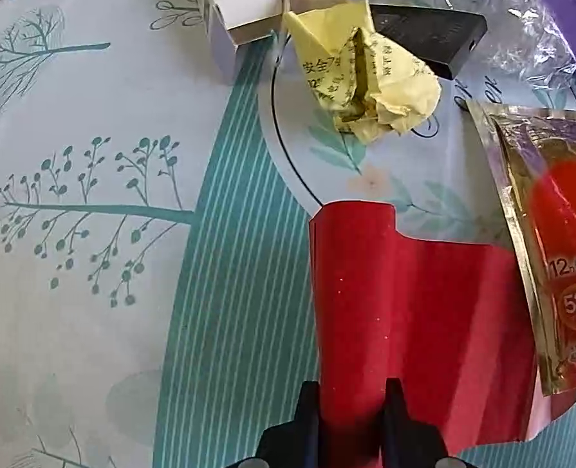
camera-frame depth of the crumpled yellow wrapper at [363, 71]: 13.8 cm
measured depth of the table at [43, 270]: 17.0 cm
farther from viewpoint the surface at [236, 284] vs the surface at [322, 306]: the surface at [236, 284]
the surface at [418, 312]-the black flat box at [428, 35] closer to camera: the surface at [418, 312]
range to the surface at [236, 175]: 18.0 cm
